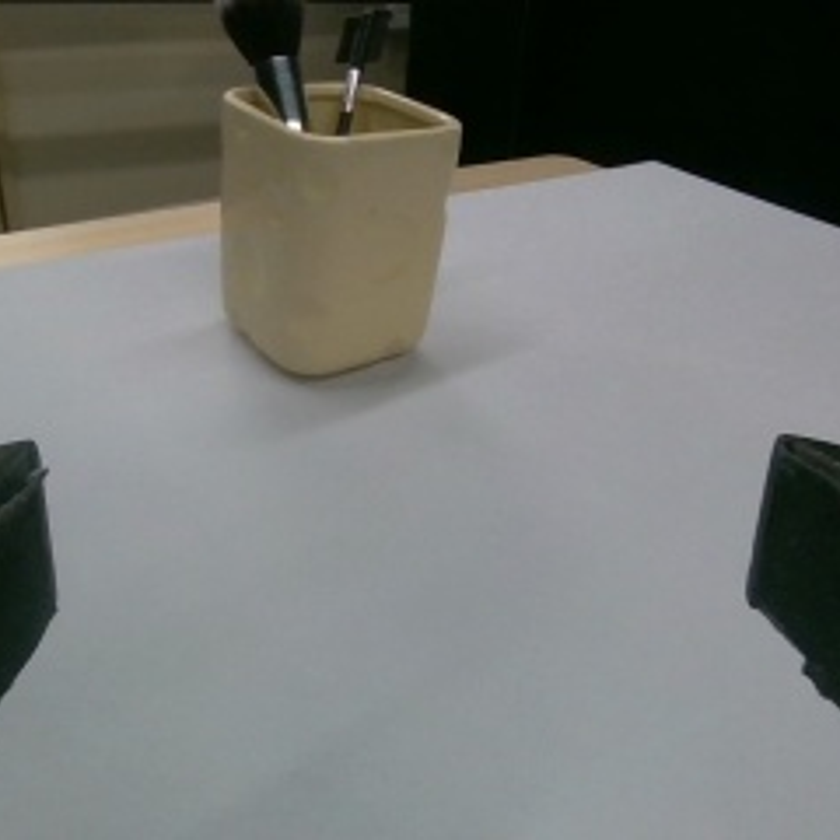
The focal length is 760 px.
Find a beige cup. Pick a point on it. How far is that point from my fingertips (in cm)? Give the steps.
Where the fingertips would meet: pixel (391, 470), depth ≈ 11.4 cm
Beige cup: pixel (334, 201), depth ≈ 29.0 cm
Forward = object depth - fingertip depth = 29.0 - 11.4 = 17.6 cm
Right of the fingertips ≈ -0.7 cm
Down from the fingertips ≈ -9.1 cm
Distance = √(forward² + right² + down²) = √(17.6² + (-0.7)² + (-9.1)²) = 19.8 cm
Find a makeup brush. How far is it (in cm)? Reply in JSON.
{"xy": [278, 54], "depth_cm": 31.5}
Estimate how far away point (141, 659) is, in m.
0.215
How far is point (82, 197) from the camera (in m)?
1.556
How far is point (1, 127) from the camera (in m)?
1.395
